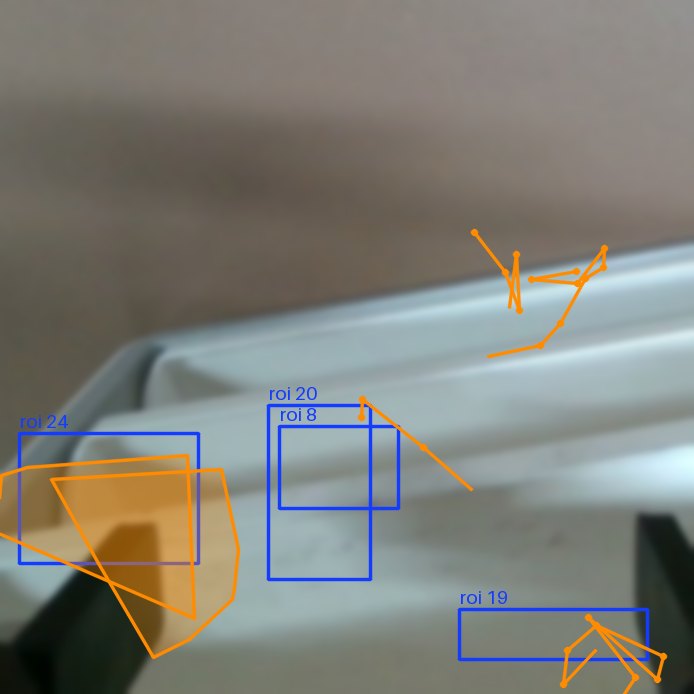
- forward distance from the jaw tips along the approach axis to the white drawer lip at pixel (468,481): 0.7 inches
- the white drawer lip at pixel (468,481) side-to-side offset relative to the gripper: right by 0.5 inches
